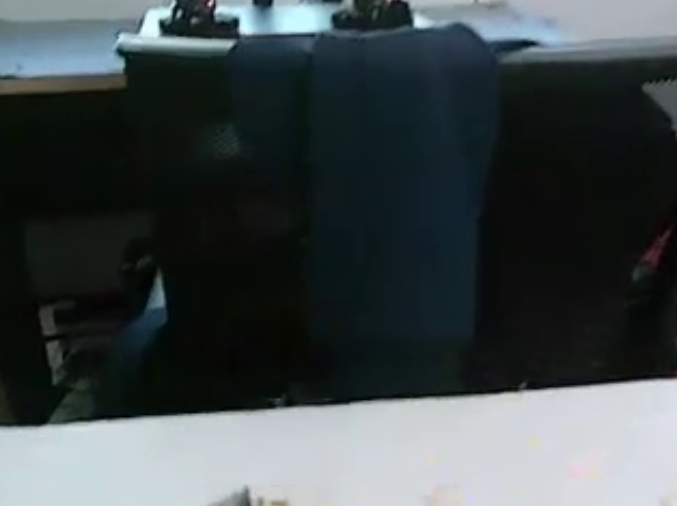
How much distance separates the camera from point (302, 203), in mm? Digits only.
561
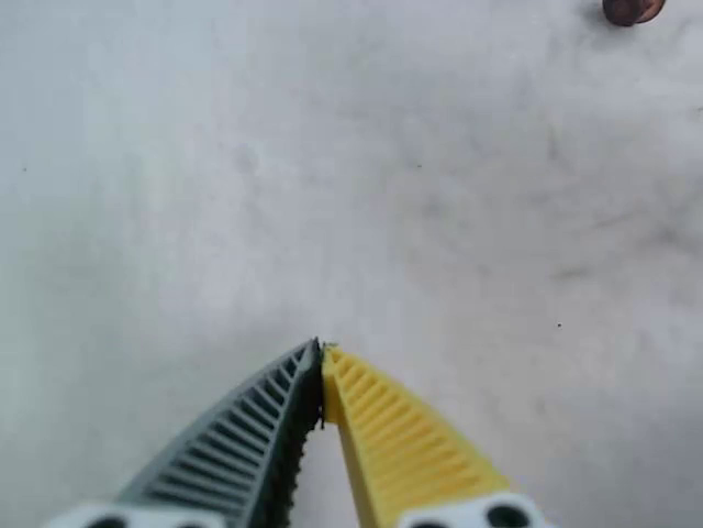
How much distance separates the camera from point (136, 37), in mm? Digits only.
201
